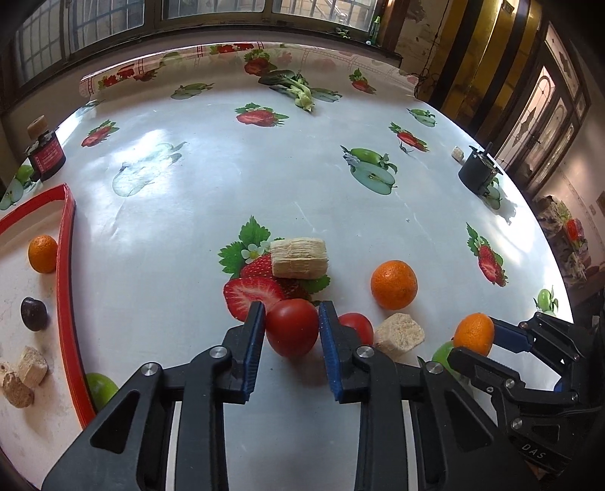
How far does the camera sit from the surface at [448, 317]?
~6.5 inches
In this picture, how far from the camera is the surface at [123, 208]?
~6.9 inches
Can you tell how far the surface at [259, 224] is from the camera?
~7.4 inches
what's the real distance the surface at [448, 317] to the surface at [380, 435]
~6.7 inches
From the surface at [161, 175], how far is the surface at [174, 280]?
~4.9 inches
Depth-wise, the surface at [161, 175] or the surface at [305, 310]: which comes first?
the surface at [305, 310]
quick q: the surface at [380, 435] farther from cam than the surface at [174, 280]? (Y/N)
N
